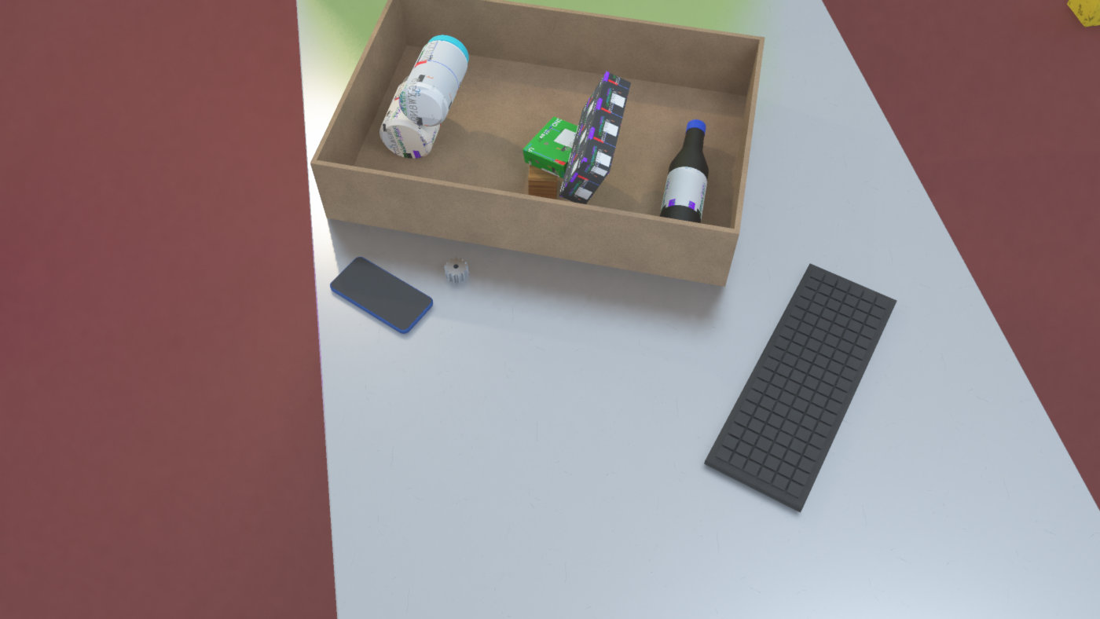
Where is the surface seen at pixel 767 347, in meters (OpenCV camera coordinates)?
(0.294, 0.052, 1.288)

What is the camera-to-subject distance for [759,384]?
4.108 ft

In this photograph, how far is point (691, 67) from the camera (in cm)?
155.1

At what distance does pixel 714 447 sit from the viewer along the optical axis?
1204 mm

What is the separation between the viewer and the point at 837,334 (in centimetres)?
129.7

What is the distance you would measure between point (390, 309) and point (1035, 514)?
2.861 ft

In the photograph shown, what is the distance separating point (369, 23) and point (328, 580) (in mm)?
1094

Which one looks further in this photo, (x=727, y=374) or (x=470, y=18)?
(x=470, y=18)

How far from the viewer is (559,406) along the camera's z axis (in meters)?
1.252

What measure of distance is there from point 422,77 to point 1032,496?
98.8 centimetres

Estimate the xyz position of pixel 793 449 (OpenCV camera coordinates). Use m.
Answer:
(0.307, 0.177, 1.200)

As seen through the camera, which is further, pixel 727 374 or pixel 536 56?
pixel 536 56

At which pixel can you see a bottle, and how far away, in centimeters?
(687, 177), 139.3 centimeters

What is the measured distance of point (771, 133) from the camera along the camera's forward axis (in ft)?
5.026

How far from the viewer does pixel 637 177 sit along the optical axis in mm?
1474

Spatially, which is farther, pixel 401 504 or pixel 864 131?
pixel 864 131

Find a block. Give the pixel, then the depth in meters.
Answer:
(542, 183), 1.418 meters

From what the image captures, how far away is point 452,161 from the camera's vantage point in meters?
1.491

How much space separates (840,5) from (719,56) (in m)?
1.656
